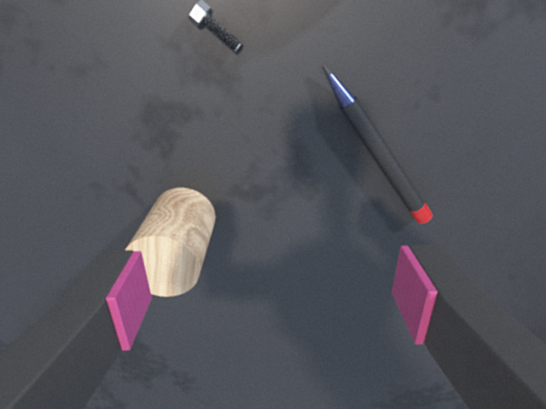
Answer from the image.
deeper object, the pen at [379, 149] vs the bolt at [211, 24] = the pen
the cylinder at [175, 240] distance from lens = 17 cm
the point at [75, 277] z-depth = 25 cm
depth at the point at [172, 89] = 18 cm
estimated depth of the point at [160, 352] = 29 cm
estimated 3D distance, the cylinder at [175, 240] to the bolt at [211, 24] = 10 cm
